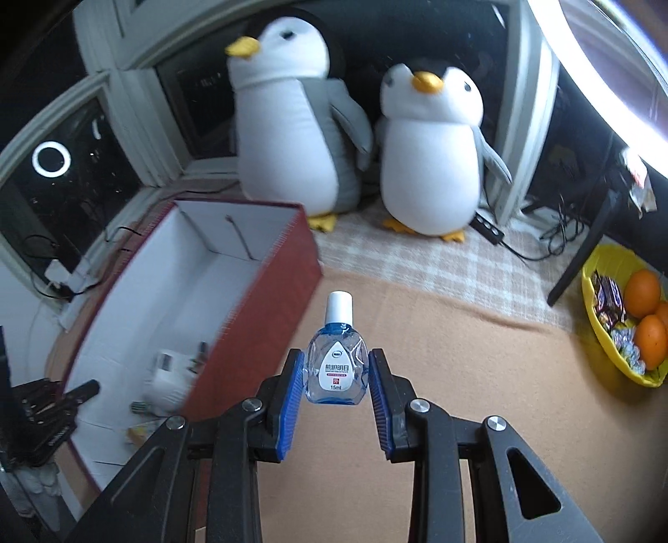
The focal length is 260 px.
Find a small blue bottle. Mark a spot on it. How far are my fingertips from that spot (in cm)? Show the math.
Where the fingertips would meet: at (337, 361), depth ≈ 12.9 cm
Small blue bottle: at (337, 357), depth ≈ 11.5 cm
Ahead = object depth − fingertip depth = 11.5 − 12.9 = -1.4 cm
Right of the fingertips ≈ 0.0 cm
Down from the fingertips ≈ -0.6 cm
Straight-line distance = √(ahead² + right² + down²) = √((-1.4)² + 0.0² + (-0.6)²) = 1.5 cm
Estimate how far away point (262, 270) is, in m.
0.18
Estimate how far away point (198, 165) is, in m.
0.50
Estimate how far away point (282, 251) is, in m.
0.19
